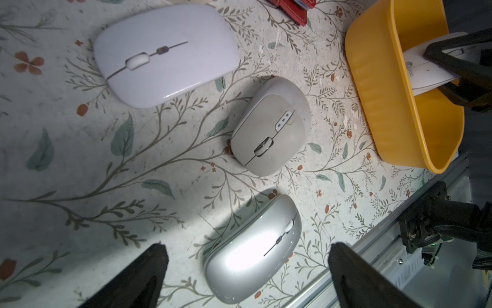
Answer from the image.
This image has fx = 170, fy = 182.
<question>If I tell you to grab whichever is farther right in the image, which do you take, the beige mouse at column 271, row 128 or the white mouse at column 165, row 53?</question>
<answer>the beige mouse</answer>
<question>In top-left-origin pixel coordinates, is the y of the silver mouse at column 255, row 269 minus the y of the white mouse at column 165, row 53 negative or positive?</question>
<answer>positive</answer>
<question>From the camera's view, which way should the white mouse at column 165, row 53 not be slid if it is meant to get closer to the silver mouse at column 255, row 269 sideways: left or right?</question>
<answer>left</answer>
